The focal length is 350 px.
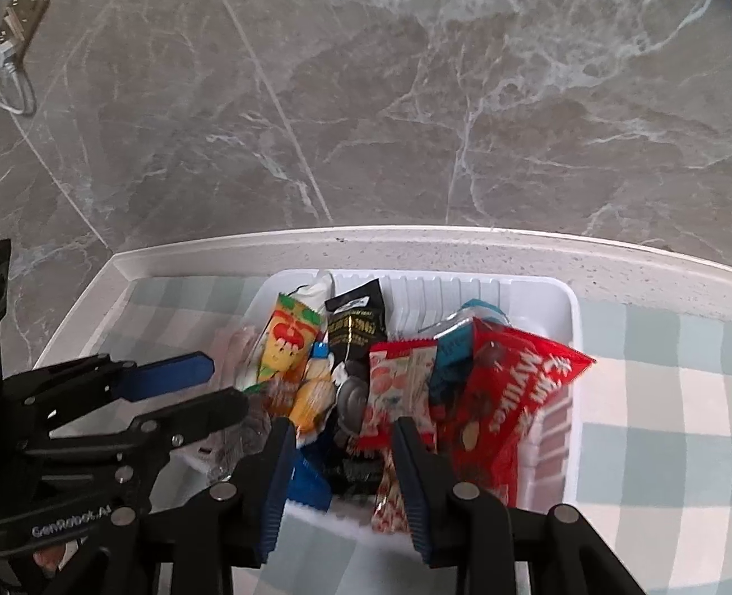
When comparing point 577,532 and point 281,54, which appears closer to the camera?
point 577,532

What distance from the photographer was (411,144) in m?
0.219

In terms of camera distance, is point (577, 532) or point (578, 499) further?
point (578, 499)

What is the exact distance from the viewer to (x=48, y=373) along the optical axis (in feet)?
0.418

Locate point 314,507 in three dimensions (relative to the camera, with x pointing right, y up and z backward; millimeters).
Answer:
(-29, -120, -169)

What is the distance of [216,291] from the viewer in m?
0.386

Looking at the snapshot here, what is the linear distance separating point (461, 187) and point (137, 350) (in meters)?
0.419

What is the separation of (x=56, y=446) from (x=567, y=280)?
1.054ft

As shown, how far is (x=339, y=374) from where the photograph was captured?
20.8cm

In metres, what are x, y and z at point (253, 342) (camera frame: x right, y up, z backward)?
(-0.089, -0.035, -0.259)

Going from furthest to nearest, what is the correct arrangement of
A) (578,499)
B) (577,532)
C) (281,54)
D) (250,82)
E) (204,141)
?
1. (204,141)
2. (250,82)
3. (281,54)
4. (578,499)
5. (577,532)

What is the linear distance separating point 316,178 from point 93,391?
22.3cm

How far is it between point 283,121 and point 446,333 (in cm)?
19.5

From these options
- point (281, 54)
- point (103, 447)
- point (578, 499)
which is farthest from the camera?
point (281, 54)

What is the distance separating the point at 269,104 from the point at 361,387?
0.215m

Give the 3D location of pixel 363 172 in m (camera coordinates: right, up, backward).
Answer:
(-0.001, 0.096, -0.252)

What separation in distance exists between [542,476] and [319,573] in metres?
0.152

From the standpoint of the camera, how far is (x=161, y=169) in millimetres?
307

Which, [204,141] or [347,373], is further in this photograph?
[204,141]

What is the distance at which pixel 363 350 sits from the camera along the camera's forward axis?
224 millimetres

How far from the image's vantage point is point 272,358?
23.2cm

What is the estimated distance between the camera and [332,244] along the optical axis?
0.988 ft

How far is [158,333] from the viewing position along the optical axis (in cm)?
37.8
